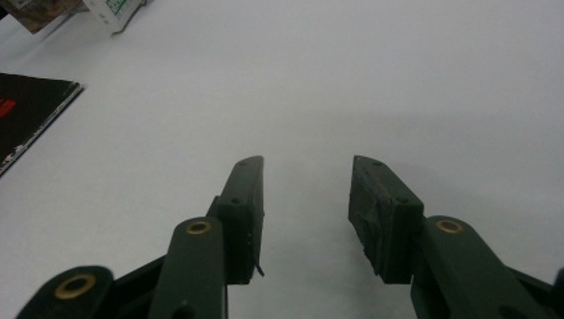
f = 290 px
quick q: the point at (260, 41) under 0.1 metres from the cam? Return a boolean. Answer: false
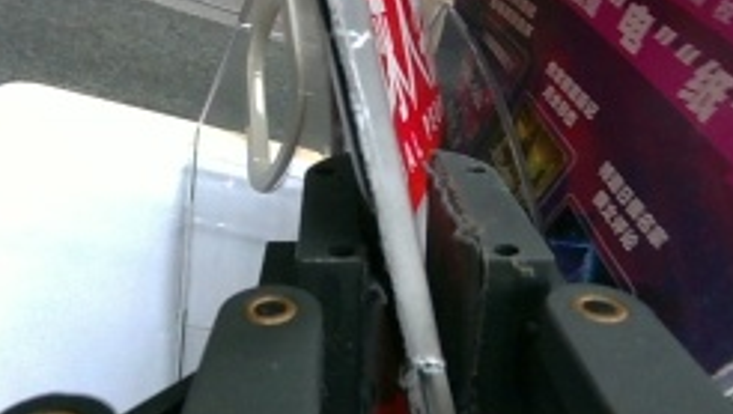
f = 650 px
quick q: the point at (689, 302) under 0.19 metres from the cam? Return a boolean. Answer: true
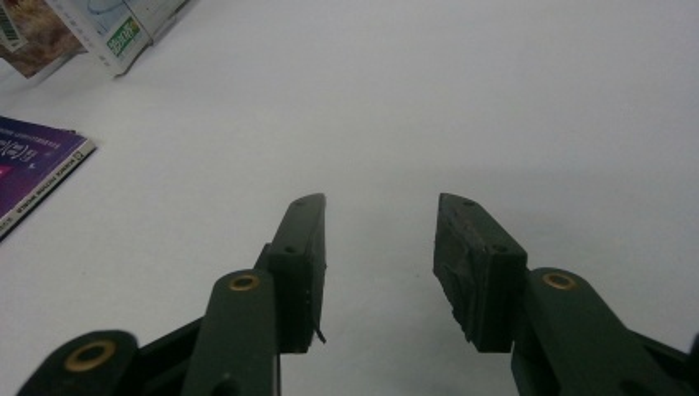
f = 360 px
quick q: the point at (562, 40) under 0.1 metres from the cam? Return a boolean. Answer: false
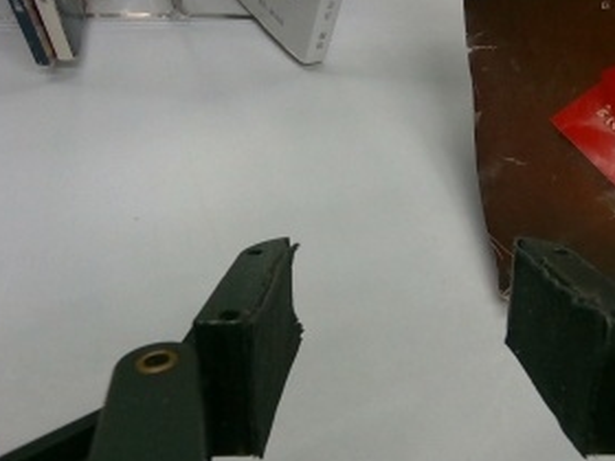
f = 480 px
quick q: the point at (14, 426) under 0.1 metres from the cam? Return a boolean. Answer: false
